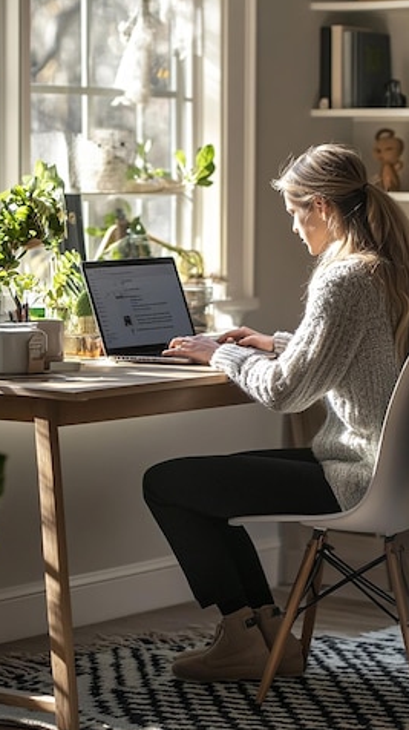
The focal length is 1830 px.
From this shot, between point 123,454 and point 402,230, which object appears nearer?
point 402,230

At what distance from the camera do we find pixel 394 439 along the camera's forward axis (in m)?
3.80

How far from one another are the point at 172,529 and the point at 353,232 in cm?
80

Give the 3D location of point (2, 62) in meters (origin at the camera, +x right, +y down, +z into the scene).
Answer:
(-0.51, -0.76, 4.57)

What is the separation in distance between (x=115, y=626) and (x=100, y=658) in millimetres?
403

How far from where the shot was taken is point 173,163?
5.22 metres

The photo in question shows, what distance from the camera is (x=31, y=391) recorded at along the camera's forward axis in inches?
149

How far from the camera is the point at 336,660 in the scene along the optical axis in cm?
446

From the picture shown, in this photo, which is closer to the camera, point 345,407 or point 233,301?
point 345,407

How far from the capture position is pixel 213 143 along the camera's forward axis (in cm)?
523

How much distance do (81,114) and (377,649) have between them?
63.9 inches

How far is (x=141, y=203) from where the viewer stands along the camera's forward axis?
5147mm

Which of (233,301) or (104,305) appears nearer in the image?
(104,305)

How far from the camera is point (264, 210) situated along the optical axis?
17.6ft

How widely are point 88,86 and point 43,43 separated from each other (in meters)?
0.22

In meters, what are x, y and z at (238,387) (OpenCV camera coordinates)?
(0.08, 0.05, 4.19)

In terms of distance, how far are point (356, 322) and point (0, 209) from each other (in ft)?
3.29

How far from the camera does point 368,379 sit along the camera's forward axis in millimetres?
3907

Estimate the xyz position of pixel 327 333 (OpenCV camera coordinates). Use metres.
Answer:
(0.26, -0.07, 3.86)

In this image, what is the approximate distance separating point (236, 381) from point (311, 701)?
0.74 meters

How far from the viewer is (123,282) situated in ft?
14.5
